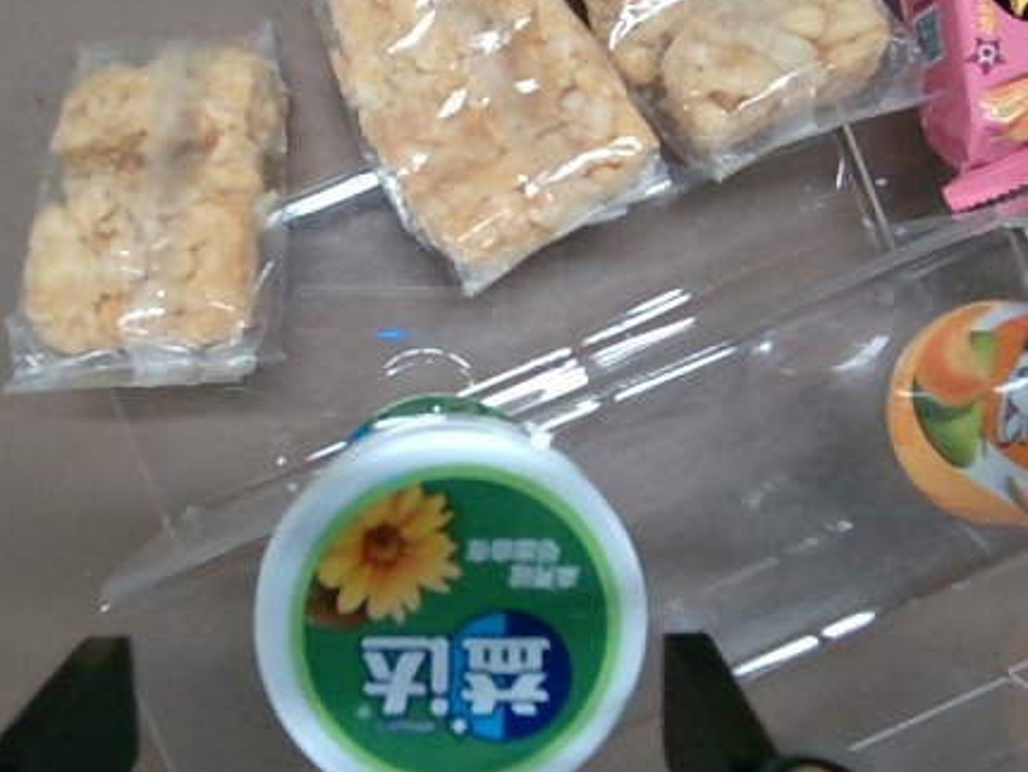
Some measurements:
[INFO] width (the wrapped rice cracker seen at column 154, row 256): 64 mm.
